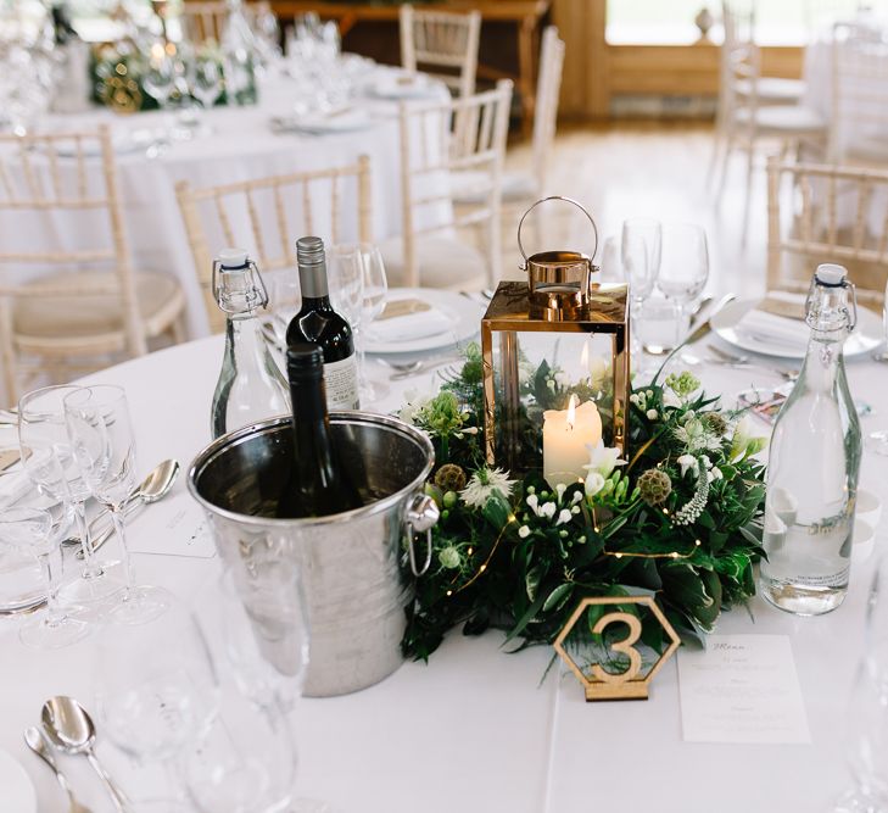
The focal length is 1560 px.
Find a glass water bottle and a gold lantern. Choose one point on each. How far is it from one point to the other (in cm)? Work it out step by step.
Glass water bottle: pixel (814, 465), depth: about 140.9 cm
Gold lantern: pixel (554, 365), depth: about 146.6 cm
Difference across the image: about 24.9 cm
Depth difference = 146.6 - 140.9 = 5.7 cm
Distance = sqrt(difference across the image^2 + depth difference^2) = sqrt(24.9^2 + 5.7^2) = 25.5 cm
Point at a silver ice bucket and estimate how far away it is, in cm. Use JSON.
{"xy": [324, 544], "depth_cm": 126.5}
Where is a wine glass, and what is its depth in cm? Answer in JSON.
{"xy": [111, 478], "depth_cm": 149.6}
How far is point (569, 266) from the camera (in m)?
1.443
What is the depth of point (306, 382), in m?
1.303
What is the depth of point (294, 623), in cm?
115.1
